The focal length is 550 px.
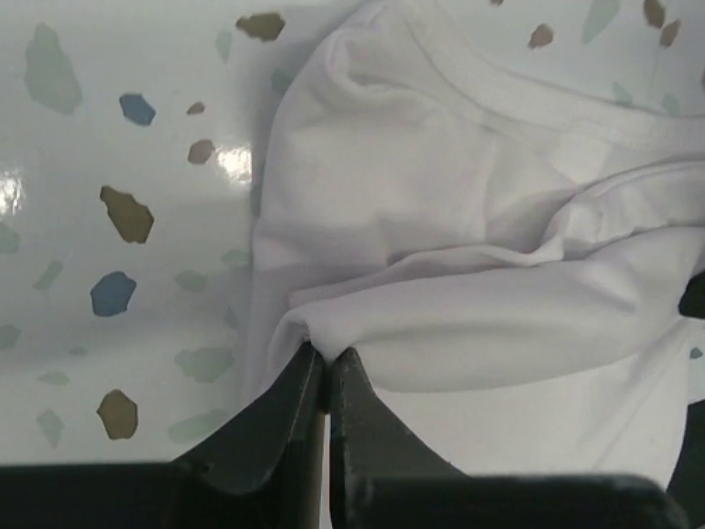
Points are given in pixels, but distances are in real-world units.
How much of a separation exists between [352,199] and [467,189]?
46 mm

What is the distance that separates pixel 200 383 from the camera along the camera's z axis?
0.628 feet

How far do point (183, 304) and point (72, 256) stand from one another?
0.036 m

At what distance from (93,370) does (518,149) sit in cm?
16.4

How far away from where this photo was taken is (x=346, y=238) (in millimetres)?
183

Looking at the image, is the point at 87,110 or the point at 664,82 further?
the point at 664,82

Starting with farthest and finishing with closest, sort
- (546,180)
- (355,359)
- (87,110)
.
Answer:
(546,180) > (87,110) > (355,359)

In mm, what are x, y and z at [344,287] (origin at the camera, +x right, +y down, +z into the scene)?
(-3, 8, 182)

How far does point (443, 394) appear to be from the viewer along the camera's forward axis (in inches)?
8.67

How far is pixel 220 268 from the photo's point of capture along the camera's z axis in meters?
0.178

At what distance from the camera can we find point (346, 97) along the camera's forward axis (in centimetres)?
16.4

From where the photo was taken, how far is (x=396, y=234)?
0.192 metres

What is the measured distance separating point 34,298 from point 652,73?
232 millimetres

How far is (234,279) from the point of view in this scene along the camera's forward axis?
18.1 centimetres

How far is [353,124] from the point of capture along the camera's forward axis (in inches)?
6.79

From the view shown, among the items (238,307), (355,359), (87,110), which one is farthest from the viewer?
(238,307)

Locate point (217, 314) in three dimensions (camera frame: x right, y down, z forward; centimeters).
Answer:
(-4.5, 1.7, 18.4)

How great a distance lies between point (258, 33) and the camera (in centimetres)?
15.4

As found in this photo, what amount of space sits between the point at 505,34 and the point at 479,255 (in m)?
0.076

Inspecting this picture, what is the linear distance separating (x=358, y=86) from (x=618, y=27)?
10.6 cm

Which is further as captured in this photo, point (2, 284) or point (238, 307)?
point (238, 307)

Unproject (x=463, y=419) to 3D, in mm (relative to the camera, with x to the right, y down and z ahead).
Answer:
(47, 66, 230)
